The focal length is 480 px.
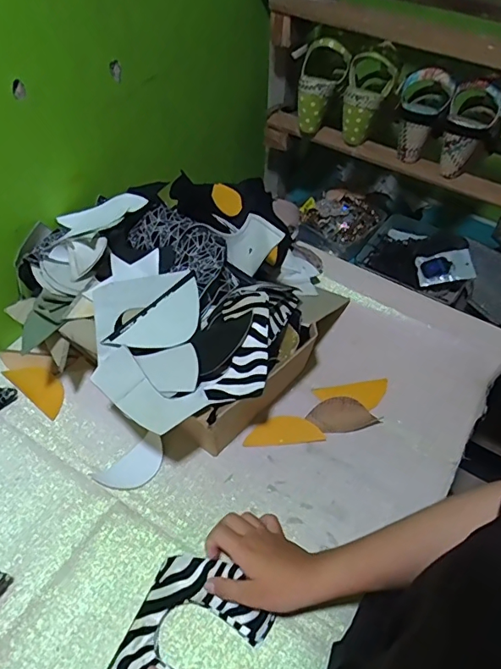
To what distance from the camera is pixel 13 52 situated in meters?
0.506

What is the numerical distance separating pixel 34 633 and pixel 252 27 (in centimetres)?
91.6

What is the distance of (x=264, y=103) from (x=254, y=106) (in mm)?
20

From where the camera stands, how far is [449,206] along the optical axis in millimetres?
1120

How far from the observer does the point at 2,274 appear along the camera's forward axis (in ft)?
2.103

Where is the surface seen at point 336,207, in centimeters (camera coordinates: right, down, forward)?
(17.7, -26.1, 99.2)

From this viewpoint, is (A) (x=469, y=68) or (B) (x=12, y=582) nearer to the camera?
(B) (x=12, y=582)

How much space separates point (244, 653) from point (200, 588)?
0.074 m

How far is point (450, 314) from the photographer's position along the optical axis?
0.732 meters

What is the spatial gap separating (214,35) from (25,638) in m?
0.862

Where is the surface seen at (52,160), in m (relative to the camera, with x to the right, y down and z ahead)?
(-0.250, -0.219, 0.606)

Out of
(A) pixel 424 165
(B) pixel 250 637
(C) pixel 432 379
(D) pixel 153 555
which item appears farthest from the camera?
(A) pixel 424 165

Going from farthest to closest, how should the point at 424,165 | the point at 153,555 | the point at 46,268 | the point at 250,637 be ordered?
the point at 424,165
the point at 46,268
the point at 153,555
the point at 250,637

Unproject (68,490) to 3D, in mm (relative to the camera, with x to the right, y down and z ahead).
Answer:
(-217, 186, 574)

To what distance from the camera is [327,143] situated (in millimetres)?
843

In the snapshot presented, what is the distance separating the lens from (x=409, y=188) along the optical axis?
1138mm

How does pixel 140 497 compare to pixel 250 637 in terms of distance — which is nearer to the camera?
pixel 250 637

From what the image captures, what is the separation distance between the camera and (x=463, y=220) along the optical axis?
114.7 centimetres

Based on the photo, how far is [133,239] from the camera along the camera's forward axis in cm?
63.5

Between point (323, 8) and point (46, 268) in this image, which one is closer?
point (46, 268)

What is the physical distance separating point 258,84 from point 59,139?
462 mm

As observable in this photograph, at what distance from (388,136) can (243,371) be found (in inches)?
19.53

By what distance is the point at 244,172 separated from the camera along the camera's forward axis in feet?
3.320
